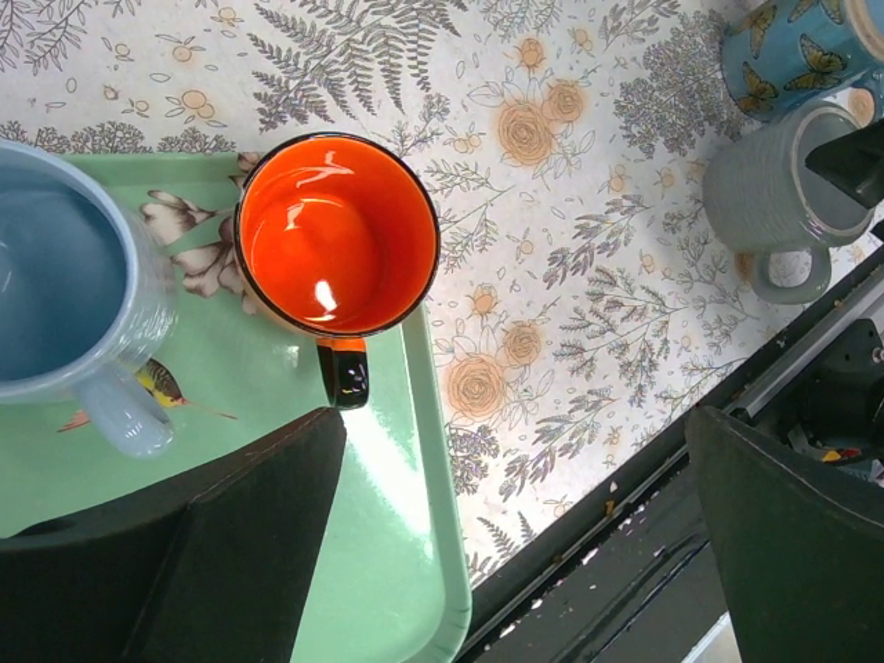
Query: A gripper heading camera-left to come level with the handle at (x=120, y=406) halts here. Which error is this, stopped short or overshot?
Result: stopped short
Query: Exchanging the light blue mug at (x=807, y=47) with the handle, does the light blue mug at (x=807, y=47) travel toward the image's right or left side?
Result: left
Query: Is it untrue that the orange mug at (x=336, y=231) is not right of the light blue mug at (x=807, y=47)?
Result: no
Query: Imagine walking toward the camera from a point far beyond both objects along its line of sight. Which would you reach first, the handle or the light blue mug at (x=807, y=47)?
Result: the light blue mug
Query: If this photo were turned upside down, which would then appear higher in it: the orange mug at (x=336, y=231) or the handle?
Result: the handle
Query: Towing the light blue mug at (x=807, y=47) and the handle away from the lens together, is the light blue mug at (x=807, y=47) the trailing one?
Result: no
